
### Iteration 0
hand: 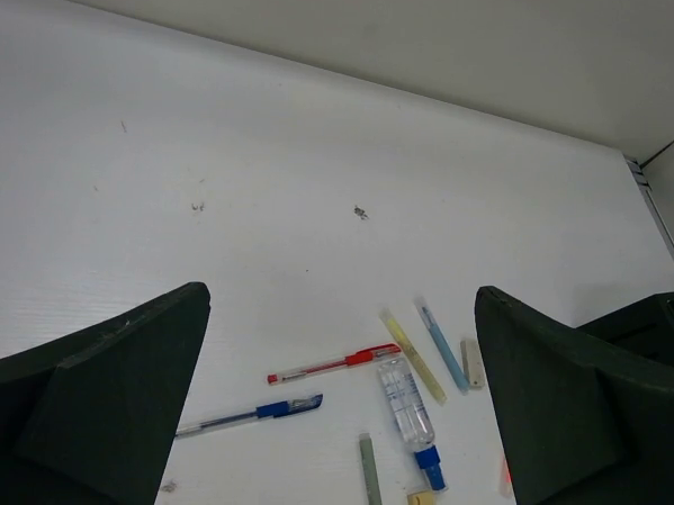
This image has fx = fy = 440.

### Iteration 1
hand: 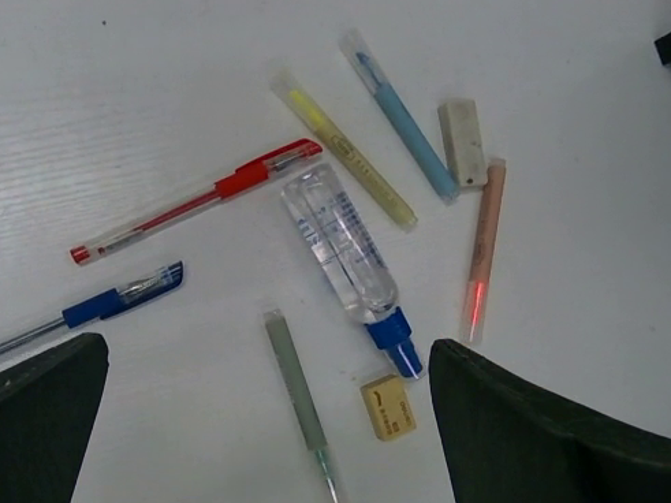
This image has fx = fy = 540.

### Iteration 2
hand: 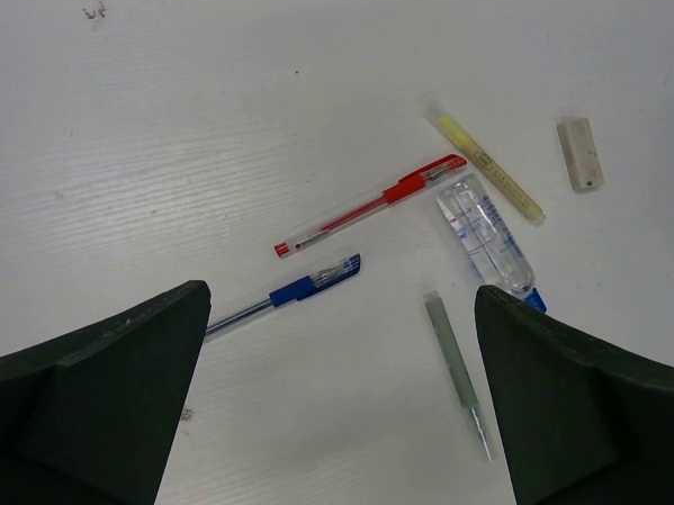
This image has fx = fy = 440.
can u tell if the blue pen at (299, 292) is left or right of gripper Left.
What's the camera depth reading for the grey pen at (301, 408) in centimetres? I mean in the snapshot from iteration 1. 30 centimeters.
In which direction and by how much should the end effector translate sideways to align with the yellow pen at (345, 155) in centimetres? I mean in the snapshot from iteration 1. That's 4 centimeters to the right.
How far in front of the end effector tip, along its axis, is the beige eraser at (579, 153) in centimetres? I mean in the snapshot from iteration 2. 18 centimeters from the fingertips.
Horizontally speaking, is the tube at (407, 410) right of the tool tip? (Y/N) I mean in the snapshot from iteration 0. Y
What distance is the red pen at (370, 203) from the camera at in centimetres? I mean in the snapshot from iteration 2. 30 centimeters or so.
